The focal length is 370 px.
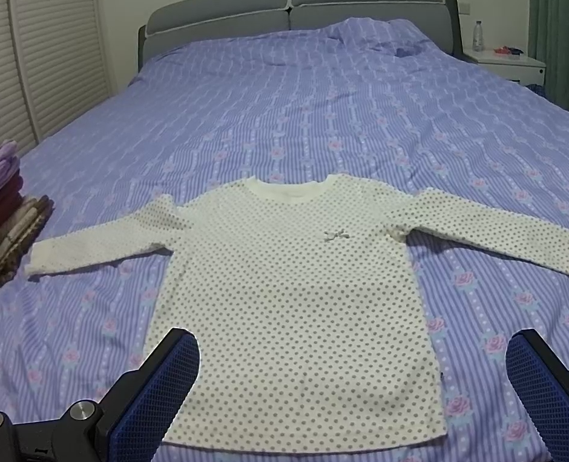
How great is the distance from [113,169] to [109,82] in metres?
2.159

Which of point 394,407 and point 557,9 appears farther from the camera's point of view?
point 557,9

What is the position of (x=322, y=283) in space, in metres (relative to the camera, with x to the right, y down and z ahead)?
(0.040, 0.055, 0.387)

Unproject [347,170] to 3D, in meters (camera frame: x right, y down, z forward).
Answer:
(0.097, -0.095, 0.576)

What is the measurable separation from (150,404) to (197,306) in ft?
1.037

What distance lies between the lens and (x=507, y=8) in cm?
176.0

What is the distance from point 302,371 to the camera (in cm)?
32.0

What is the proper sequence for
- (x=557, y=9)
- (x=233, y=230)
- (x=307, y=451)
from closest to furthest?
(x=307, y=451) → (x=233, y=230) → (x=557, y=9)

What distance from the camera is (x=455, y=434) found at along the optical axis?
0.252m

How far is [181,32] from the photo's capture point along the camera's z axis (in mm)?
1930

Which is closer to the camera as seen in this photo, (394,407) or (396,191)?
(394,407)

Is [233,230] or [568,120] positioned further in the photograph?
[568,120]

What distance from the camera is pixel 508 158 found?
52.8 cm

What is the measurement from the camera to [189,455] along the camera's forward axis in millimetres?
285

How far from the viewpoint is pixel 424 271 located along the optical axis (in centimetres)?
38.7

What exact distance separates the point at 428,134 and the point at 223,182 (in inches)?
14.97

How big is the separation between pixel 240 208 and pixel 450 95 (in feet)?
2.078

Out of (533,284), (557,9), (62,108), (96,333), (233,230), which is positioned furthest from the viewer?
(62,108)

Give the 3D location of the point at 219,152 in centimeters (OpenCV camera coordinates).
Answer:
(-12.5, -14.6, 68.7)

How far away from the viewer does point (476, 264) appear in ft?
1.201

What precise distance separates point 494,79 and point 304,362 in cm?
107.4

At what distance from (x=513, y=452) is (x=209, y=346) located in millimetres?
298

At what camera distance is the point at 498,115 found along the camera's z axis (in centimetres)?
68.7
